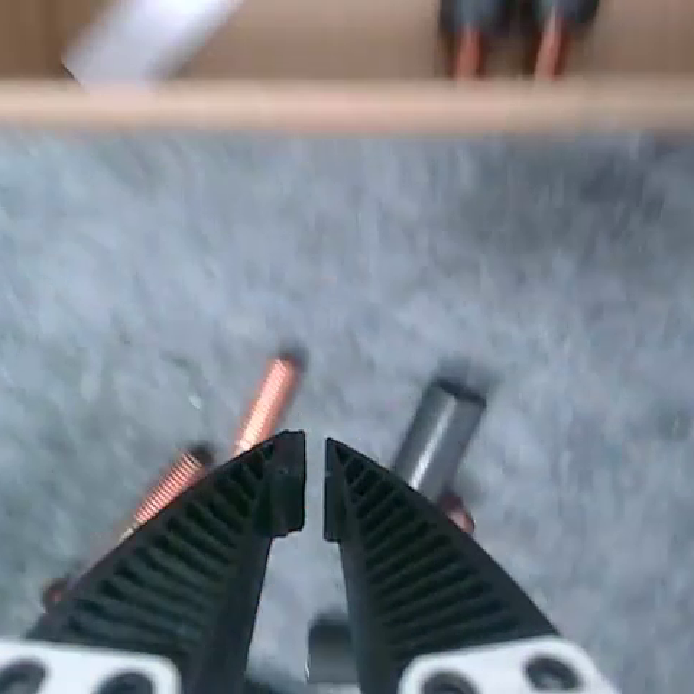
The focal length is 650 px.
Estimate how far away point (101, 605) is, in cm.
8.4
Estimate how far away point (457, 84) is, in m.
0.170
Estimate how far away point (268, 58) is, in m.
0.173
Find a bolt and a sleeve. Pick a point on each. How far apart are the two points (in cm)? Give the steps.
Bolt: pixel (262, 408), depth ≈ 18.9 cm
Sleeve: pixel (437, 433), depth ≈ 18.2 cm
Gap across the image ≈ 5.0 cm
Depth gap = 18.9 − 18.2 = 0.7 cm
Total distance = √(gap across the image² + depth gap²) = √(5.0² + 0.7²) = 5.0 cm
